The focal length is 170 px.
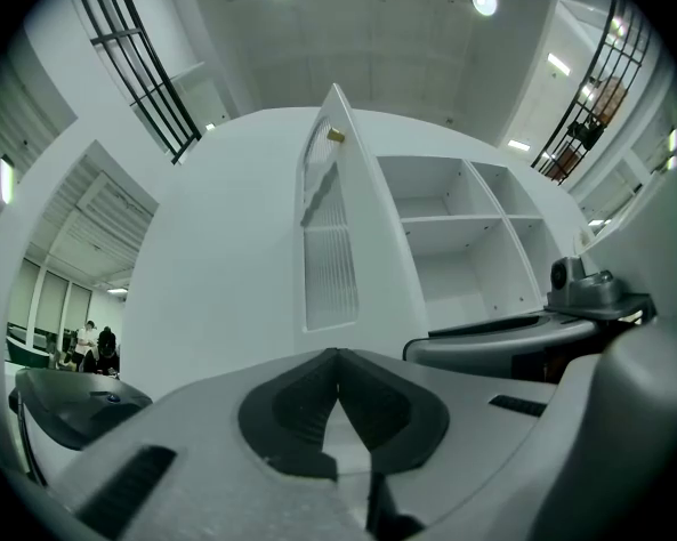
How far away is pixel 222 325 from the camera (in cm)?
61.2

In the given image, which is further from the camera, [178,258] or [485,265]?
[178,258]

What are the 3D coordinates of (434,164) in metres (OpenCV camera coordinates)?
(0.402, -0.439, 0.599)

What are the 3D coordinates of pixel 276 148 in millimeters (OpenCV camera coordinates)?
(-448, -885, 1055)

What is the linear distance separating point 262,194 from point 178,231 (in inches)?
23.85

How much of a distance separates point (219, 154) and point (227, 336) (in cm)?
150.3

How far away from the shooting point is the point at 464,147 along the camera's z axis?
1.005m

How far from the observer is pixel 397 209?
0.757 metres

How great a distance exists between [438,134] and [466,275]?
127.8 cm

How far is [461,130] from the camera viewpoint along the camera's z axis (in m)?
3.228

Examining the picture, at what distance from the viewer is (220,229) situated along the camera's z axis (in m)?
0.796

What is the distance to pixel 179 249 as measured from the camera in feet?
2.559

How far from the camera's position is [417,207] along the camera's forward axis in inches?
29.84

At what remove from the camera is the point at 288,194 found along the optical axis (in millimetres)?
848

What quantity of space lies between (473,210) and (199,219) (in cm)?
141.5

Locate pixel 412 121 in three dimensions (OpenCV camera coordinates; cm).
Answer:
(67.0, -133.0, 117.9)

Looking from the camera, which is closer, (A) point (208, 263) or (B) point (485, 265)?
(B) point (485, 265)

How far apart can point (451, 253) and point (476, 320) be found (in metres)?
0.290

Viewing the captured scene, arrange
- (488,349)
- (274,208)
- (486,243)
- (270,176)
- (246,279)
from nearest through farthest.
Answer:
(488,349)
(486,243)
(246,279)
(274,208)
(270,176)

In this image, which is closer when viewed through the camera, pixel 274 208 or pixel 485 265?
pixel 485 265

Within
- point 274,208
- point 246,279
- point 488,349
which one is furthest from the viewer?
point 274,208

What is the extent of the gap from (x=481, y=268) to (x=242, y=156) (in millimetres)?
1639

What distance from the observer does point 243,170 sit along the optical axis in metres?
0.985
